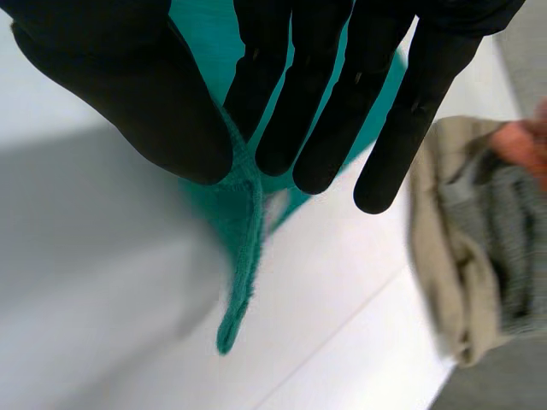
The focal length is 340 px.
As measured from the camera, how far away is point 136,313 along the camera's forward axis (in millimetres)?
186

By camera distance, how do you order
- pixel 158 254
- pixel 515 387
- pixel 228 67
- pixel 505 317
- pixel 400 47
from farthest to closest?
1. pixel 515 387
2. pixel 400 47
3. pixel 505 317
4. pixel 228 67
5. pixel 158 254

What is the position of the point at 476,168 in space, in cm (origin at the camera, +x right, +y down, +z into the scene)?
(19.3, -3.1, 31.3)

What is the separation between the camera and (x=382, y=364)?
289 millimetres

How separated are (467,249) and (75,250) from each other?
0.32 metres

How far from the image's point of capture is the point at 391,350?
29.8 cm

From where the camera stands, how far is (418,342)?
321 mm

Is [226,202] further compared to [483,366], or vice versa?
[483,366]

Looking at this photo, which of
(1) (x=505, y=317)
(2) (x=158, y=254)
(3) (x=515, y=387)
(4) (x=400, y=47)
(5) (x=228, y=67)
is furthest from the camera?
(3) (x=515, y=387)

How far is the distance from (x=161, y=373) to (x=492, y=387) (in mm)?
1021

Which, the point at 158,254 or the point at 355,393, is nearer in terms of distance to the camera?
the point at 158,254

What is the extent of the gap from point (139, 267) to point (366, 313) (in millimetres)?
192

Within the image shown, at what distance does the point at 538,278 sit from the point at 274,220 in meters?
0.22

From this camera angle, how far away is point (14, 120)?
6.61 inches

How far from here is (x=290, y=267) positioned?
24.8 centimetres

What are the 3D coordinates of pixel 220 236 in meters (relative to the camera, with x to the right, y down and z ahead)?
(-0.033, 0.022, 0.221)

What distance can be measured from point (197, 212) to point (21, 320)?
10.4 centimetres

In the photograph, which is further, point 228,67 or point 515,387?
point 515,387

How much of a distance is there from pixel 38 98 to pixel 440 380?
15.95 inches

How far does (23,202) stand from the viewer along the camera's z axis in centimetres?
16.5

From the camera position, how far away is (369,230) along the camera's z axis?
30.5 centimetres

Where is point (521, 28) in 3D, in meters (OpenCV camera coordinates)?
(0.423, -0.292, 0.562)

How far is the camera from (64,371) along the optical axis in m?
0.17
